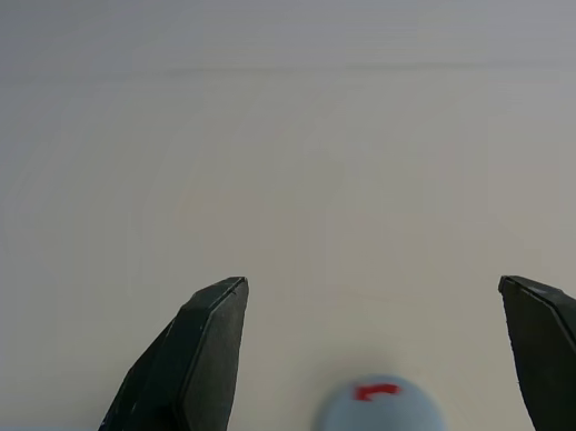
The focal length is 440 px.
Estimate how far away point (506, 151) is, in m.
0.289
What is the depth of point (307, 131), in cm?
32.7
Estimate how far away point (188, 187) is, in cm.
29.1
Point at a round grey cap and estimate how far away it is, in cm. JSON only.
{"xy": [380, 419], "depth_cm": 17.0}
